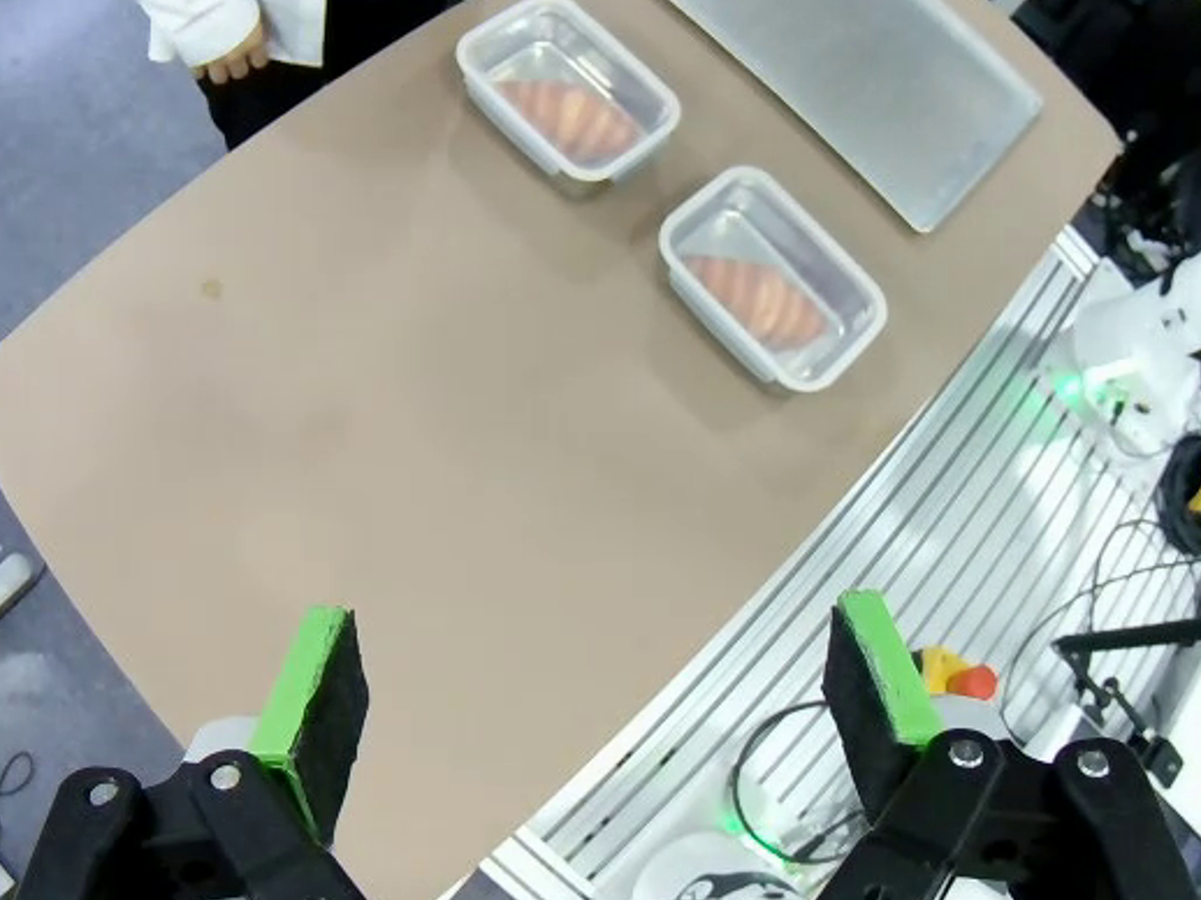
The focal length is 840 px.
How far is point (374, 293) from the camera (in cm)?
68.7
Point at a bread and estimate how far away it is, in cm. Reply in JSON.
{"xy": [784, 318], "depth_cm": 72.9}
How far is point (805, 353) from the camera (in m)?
0.728
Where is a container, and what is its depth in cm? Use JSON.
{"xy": [759, 270], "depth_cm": 74.2}
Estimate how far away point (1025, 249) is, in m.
0.822
